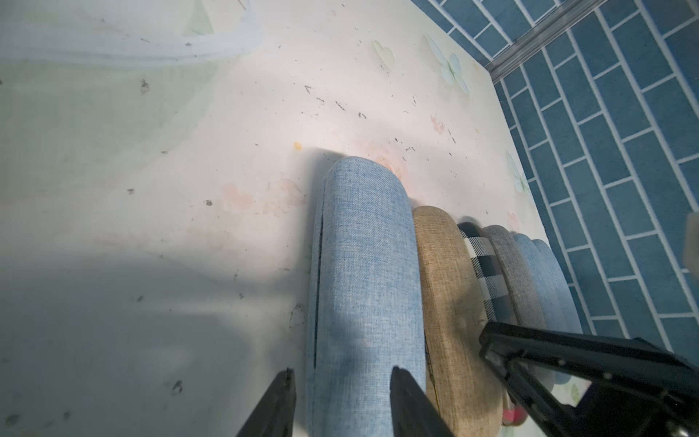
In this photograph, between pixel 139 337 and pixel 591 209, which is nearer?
pixel 139 337

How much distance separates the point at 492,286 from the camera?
0.676 ft

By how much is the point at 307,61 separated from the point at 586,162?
0.572m

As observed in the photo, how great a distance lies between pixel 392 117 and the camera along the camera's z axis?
0.254 meters

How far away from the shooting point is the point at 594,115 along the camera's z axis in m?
0.463

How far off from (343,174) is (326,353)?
9.1cm

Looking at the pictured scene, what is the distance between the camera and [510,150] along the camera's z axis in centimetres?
48.6

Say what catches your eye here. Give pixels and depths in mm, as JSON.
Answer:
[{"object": "light-blue case", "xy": [367, 257], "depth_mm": 127}]

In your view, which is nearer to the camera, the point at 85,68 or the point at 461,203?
the point at 85,68

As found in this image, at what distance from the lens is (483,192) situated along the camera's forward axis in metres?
0.346

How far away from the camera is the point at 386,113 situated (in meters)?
0.249

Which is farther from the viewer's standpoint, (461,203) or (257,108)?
(461,203)

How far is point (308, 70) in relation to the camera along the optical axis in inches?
7.74

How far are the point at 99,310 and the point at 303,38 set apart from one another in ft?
0.722

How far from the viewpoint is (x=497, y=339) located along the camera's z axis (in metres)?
0.139

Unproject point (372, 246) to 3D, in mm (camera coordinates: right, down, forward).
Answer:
(17, 7, 131)

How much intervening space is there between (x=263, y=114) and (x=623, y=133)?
2.050ft

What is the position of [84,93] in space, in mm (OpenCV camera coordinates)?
(-113, -59, 108)
